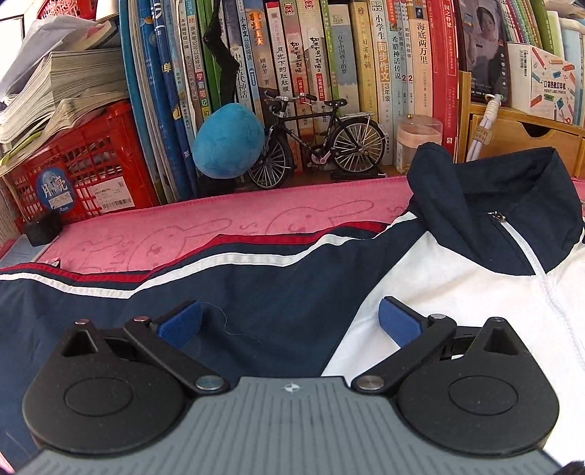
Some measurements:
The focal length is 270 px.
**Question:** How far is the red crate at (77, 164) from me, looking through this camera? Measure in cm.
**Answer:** 26.3 centimeters.

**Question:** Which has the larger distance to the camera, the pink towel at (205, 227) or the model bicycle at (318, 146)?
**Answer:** The model bicycle.

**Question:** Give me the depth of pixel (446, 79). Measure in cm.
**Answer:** 22.4 centimeters.

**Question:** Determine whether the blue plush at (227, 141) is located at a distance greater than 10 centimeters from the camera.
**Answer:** Yes.

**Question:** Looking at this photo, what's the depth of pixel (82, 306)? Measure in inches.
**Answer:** 6.6 inches.

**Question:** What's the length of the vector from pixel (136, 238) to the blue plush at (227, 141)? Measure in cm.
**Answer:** 13.6 centimeters.

